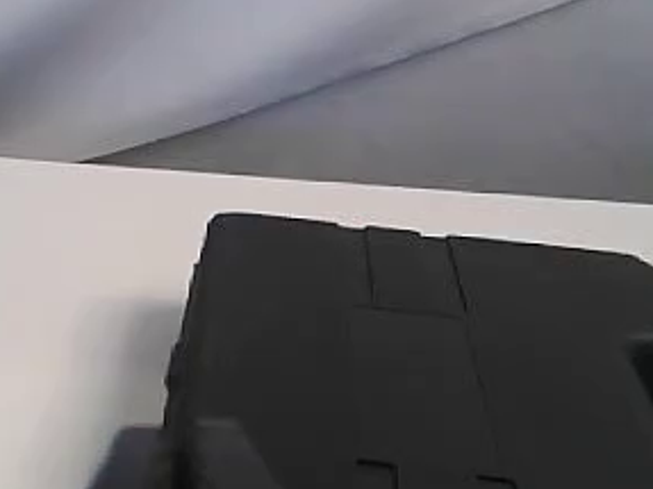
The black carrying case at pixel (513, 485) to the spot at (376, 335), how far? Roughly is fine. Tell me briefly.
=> Best guess: 89 millimeters.
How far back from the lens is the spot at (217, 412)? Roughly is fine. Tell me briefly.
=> The depth is 377 millimeters.
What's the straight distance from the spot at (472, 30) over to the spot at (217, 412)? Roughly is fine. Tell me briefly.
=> 628 millimeters or so.
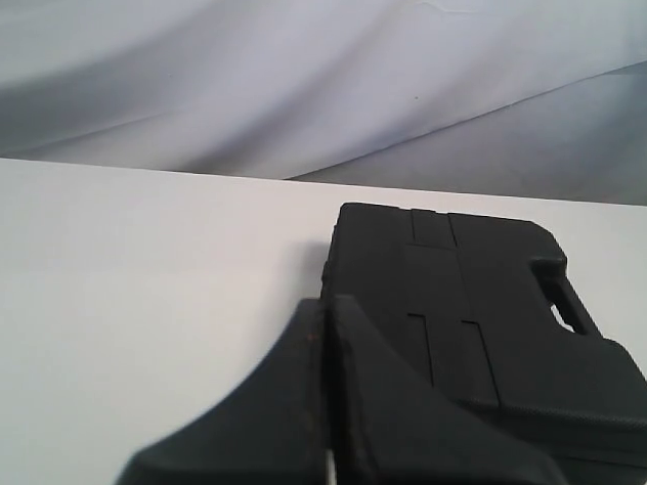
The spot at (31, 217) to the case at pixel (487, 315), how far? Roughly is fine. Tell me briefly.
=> Best guess: 486 millimeters.
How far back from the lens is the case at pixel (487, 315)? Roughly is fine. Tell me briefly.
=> The depth is 372 millimeters.
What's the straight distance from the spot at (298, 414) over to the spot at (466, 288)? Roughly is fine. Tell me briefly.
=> 353 millimeters or so.
